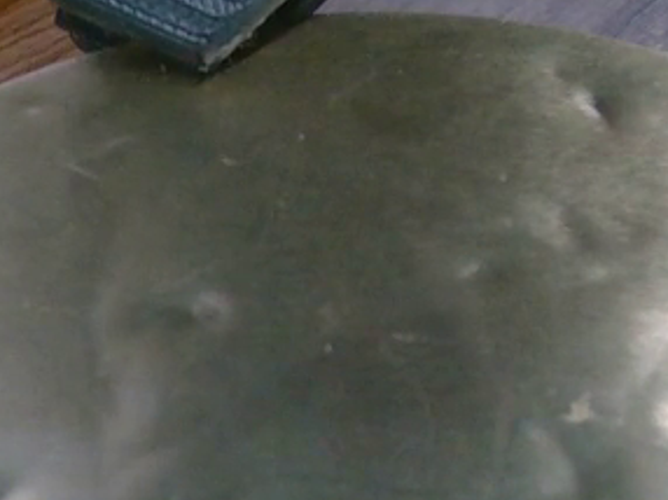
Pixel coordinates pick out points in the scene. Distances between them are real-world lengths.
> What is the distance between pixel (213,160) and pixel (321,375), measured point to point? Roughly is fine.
21 millimetres
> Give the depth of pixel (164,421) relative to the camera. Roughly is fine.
60 millimetres
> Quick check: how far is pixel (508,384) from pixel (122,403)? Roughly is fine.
26 millimetres
